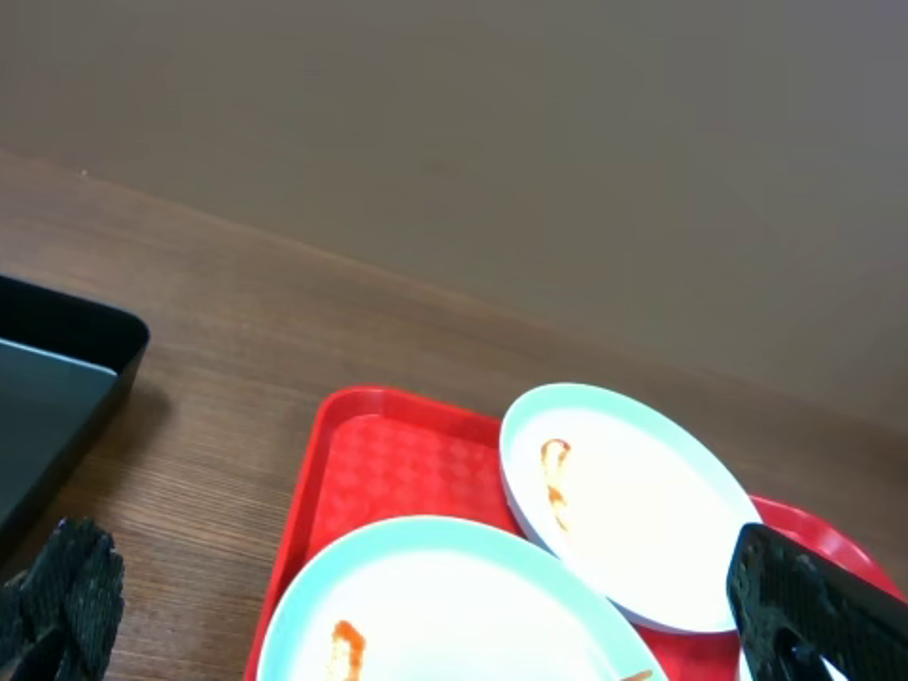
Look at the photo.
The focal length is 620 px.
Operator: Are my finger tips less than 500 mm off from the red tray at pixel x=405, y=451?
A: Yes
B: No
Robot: A
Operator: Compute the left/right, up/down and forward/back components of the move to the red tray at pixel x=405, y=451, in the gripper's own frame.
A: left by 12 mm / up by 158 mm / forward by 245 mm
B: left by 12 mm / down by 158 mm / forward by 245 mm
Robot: B
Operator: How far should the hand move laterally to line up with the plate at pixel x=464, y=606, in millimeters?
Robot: Right by 20 mm
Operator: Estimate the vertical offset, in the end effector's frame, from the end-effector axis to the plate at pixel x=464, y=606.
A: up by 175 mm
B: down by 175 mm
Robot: B
